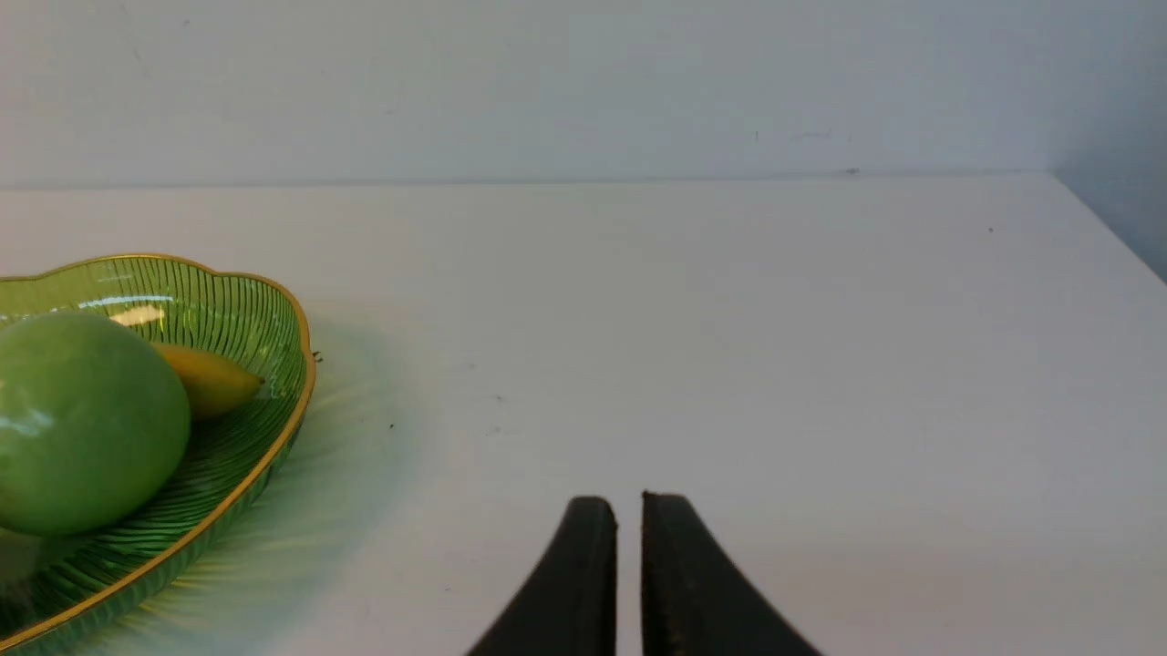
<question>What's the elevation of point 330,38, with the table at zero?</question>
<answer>10.0 cm</answer>
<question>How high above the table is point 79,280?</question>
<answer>3.4 cm</answer>
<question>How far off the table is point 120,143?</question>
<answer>3.2 cm</answer>
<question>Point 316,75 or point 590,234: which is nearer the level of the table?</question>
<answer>Point 590,234</answer>
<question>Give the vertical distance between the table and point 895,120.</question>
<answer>3.8 cm</answer>
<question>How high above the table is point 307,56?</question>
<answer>8.9 cm</answer>
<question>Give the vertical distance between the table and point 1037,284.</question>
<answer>0.0 cm</answer>
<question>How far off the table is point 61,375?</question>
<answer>7.8 cm</answer>
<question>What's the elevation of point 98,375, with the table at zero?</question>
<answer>7.3 cm</answer>
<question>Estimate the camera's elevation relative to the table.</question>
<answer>23.9 cm</answer>
